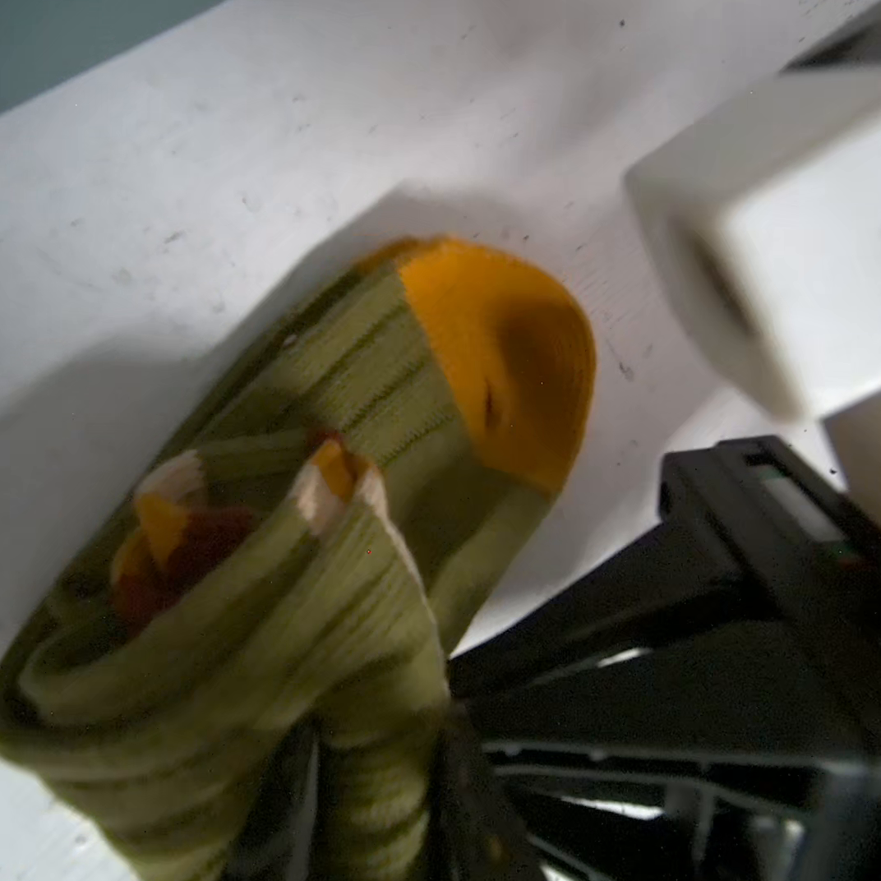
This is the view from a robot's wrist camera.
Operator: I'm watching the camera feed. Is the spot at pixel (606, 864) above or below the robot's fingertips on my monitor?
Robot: below
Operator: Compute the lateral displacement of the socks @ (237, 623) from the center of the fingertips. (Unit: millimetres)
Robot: 19 to the left
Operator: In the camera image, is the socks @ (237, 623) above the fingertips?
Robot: yes
